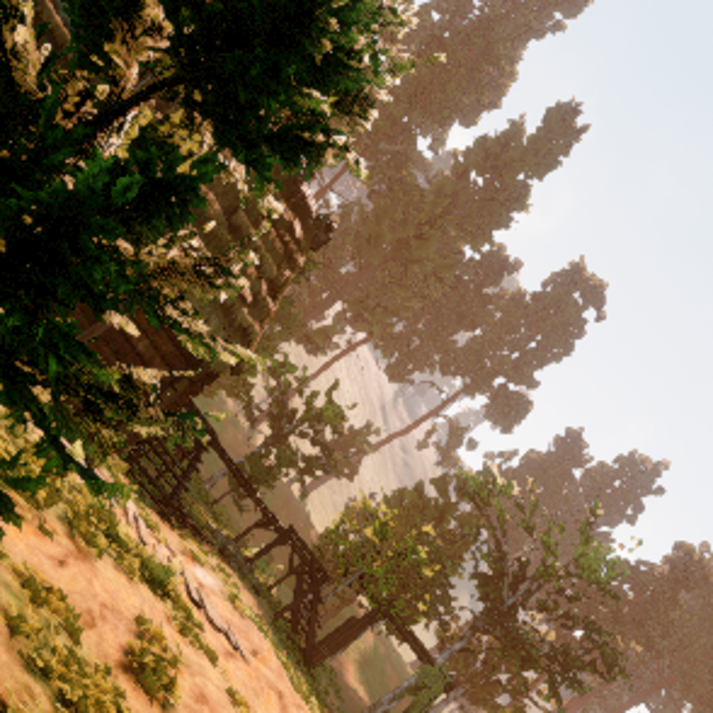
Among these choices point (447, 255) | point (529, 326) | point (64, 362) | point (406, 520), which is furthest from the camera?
point (529, 326)

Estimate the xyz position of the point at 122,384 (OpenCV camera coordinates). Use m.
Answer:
(-0.63, 0.09, 2.05)

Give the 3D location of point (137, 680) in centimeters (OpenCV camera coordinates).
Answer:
(-217, 319, 708)

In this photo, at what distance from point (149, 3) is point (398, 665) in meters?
55.0

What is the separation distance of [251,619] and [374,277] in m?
46.8

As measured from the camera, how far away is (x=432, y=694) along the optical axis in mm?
24802

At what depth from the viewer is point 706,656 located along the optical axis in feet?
204

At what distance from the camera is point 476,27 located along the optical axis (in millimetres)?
58430

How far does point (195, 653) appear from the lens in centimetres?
938

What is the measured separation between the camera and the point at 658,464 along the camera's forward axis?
238 ft

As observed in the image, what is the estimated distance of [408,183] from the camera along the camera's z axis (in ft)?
183

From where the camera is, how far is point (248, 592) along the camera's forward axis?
1905 cm

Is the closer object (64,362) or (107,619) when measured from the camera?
(64,362)

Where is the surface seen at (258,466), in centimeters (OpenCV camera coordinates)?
(-359, 411, 2733)

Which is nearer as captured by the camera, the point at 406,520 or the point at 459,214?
the point at 406,520

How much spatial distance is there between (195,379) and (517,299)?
5216 centimetres

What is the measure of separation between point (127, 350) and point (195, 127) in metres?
14.3

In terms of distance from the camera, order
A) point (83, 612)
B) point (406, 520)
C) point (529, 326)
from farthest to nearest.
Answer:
point (529, 326) > point (406, 520) > point (83, 612)

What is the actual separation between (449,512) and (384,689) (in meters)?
13.5

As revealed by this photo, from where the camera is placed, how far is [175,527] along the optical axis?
1764 cm

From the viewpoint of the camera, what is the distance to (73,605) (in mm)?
7115

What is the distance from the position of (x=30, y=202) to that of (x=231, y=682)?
10237mm
